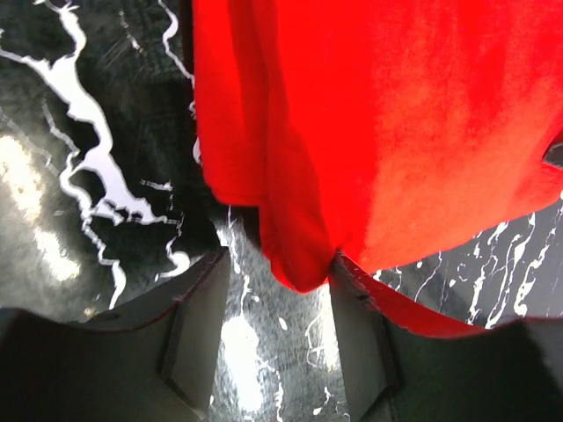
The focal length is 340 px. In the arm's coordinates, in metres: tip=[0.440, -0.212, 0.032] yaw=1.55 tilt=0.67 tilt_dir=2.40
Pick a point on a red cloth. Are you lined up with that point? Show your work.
Red cloth: at (385, 129)
Going straight down, the gripper lands at: (273, 253)
Offset right in the picture ~ 0.054 m
Offset up in the picture ~ 0.052 m
Picture right, in the arm's axes = (cos(yaw), sin(yaw)) = (cos(1.55), sin(1.55)) = (0.021, 1.000)
Picture up, in the arm's axes = (-sin(yaw), cos(yaw)) = (-1.000, 0.021)
Move = offset right * picture right + offset up * picture up = 0.054 * (0.021, 1.000) + 0.052 * (-1.000, 0.021) = (-0.051, 0.055) m
New position = tip + move = (0.440, -0.212) + (-0.051, 0.055) = (0.389, -0.157) m
Distance to move = sqrt((-0.051)**2 + 0.055**2) = 0.075 m
Lined up (within 0.02 m)? 0.075 >= 0.02, so no
